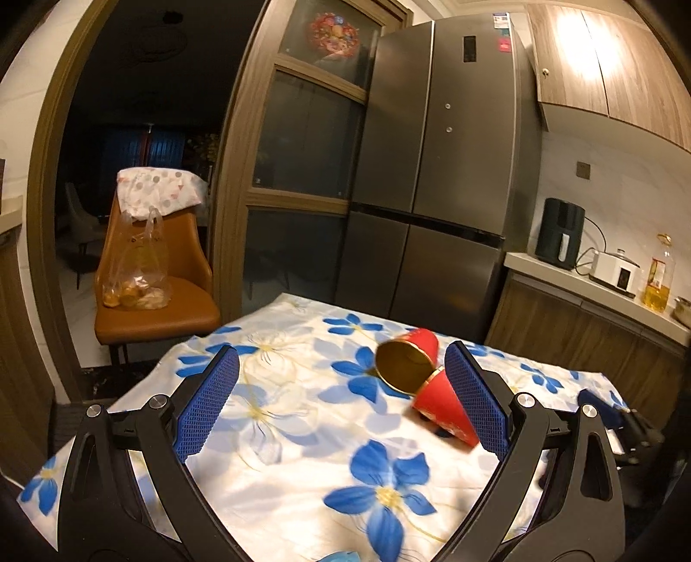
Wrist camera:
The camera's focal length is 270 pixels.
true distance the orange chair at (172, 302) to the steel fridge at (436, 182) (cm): 100.8
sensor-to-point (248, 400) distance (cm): 22.1
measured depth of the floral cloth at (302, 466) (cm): 16.3
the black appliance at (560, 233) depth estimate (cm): 83.7
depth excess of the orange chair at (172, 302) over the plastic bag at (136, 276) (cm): 12.3
